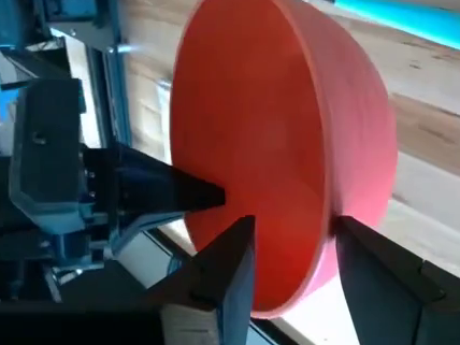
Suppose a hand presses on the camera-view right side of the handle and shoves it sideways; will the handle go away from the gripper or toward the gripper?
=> toward the gripper
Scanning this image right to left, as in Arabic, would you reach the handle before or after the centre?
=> before
